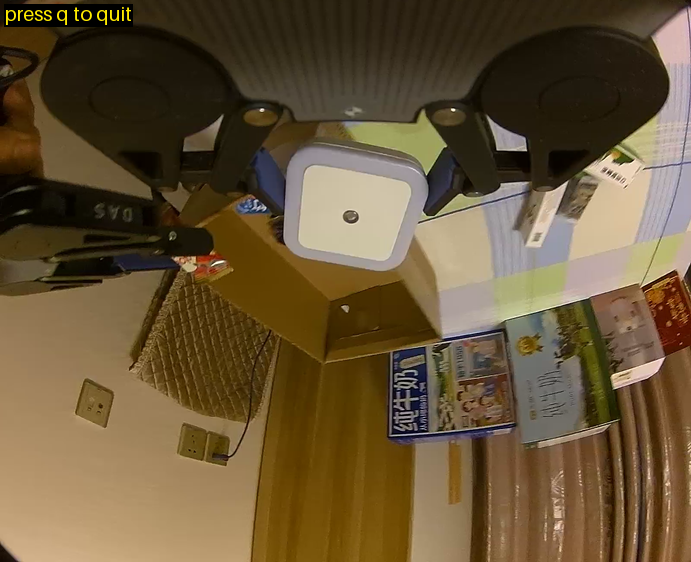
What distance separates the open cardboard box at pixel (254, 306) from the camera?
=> 0.438 m.
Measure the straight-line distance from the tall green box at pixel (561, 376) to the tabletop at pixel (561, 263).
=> 0.218 m.
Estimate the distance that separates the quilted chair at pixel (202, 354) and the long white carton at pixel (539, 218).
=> 0.807 m.
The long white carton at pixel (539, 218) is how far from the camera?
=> 0.371 m.
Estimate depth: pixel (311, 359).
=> 1.035 m.
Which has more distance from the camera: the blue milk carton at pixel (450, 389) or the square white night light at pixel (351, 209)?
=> The blue milk carton.
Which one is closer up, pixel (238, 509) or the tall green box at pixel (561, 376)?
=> The tall green box at pixel (561, 376).
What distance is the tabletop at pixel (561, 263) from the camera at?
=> 0.491 m.
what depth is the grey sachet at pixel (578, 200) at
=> 0.352 m.
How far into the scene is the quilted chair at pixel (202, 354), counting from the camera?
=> 0.775 m.
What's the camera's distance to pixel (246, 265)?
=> 0.445 m.
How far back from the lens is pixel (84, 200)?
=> 0.092 m.
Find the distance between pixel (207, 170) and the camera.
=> 0.084 m.
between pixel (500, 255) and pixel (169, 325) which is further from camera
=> Pixel (169, 325).
